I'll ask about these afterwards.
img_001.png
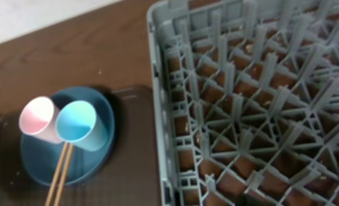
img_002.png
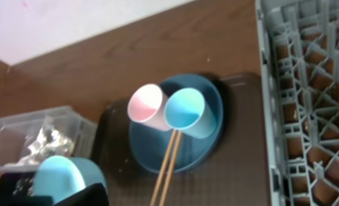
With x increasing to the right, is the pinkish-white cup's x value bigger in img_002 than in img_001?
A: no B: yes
B
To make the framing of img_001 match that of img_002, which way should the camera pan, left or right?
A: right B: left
B
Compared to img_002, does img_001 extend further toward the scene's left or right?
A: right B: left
A
